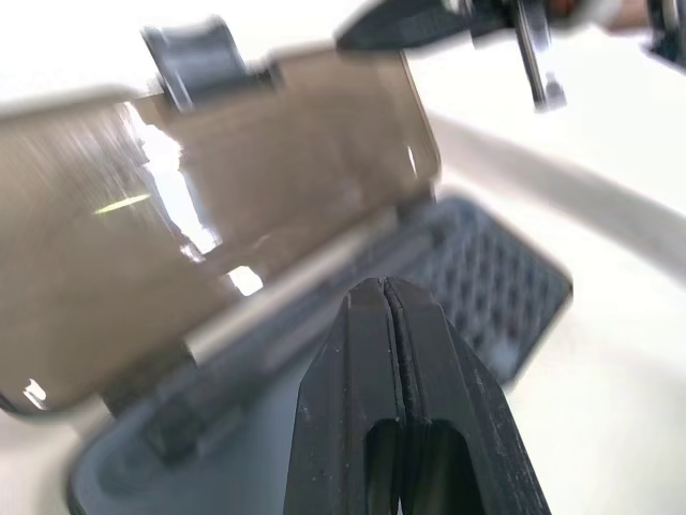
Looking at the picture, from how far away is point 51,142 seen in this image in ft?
0.48

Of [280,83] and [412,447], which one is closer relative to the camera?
[412,447]

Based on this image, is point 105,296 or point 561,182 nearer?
point 105,296

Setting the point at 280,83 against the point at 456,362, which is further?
the point at 280,83

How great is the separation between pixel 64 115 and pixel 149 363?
9.3cm

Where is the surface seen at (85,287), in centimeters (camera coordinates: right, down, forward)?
(-8.8, 0.9, 14.4)

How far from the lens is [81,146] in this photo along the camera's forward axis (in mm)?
151

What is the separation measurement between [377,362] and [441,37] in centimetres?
16.7

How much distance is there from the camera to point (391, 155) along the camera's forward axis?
0.24 m

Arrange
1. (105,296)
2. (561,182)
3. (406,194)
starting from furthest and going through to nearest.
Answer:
(561,182) → (406,194) → (105,296)

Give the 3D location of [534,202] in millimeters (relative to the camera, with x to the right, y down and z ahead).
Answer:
(125, -38, 274)

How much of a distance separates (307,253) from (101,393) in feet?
0.32

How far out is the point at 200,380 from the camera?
15.0 centimetres

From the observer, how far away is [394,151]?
23.8 centimetres

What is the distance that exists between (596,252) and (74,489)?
11.01 inches

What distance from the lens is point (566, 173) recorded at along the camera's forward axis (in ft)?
1.01

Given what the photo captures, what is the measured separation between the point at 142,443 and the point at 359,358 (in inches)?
4.08

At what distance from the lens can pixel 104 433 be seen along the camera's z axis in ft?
0.43

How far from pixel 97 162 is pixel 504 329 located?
6.98 inches

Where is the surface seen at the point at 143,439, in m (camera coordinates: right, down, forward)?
(-0.063, 0.057, 0.134)

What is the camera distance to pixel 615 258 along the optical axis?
10.19 inches

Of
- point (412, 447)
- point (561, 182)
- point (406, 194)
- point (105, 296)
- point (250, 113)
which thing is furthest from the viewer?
point (561, 182)

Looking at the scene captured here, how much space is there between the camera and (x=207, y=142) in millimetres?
176
